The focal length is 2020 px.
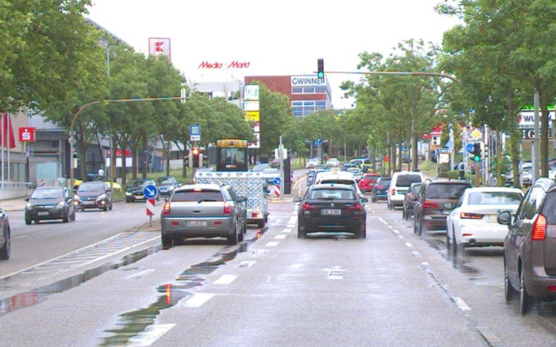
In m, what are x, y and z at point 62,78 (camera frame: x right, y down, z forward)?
(-7.38, -3.26, 70.00)

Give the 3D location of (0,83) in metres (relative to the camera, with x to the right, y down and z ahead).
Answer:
(-8.64, -2.79, 63.69)

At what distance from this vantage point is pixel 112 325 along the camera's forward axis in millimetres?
21777

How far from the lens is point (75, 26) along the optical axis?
65206 millimetres

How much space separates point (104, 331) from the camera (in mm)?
20804

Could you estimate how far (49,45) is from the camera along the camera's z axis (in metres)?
65.4

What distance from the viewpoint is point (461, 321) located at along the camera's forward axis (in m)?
22.5

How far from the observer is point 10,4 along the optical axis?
53835mm

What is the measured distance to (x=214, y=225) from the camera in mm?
49100

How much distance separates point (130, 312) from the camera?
23931 mm

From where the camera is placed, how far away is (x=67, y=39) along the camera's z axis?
6486 cm
